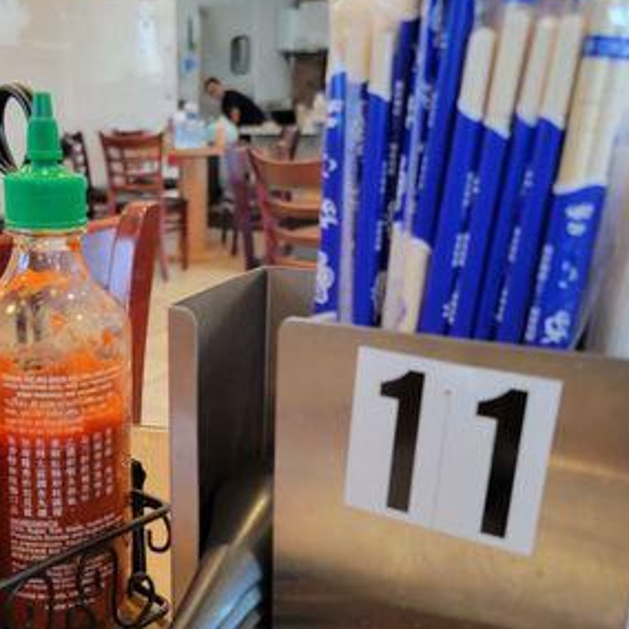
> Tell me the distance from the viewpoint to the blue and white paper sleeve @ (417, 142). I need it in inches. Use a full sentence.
The blue and white paper sleeve @ (417, 142) sits 15.2 in from the camera.
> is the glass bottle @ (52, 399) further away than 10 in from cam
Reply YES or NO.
YES
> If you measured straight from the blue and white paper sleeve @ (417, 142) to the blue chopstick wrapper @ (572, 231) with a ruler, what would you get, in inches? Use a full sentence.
The blue chopstick wrapper @ (572, 231) lies at a distance from the blue and white paper sleeve @ (417, 142) of about 2.4 in.
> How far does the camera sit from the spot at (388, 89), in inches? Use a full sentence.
The depth of the spot at (388, 89) is 15.4 in.
